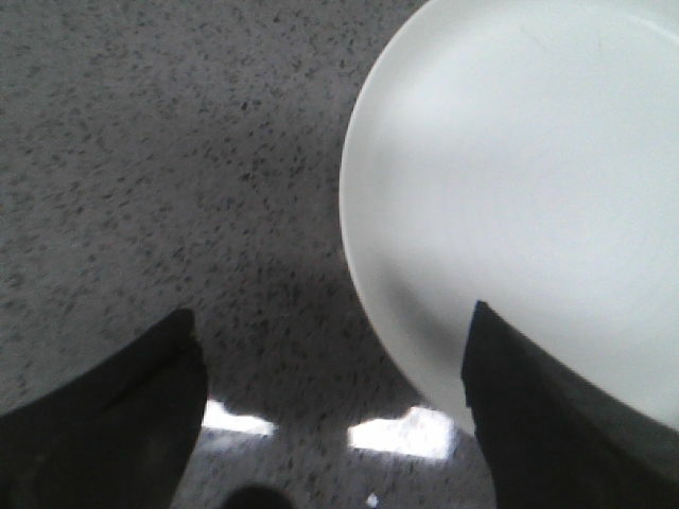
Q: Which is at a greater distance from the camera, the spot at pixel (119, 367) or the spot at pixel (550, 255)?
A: the spot at pixel (550, 255)
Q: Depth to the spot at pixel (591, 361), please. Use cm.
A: 20 centimeters
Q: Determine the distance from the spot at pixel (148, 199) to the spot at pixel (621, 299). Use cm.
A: 19 centimeters
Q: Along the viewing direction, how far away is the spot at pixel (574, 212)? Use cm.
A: 21 centimeters
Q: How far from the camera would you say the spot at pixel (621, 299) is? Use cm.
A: 20 centimeters
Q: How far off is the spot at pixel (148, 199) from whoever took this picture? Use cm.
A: 20 centimeters
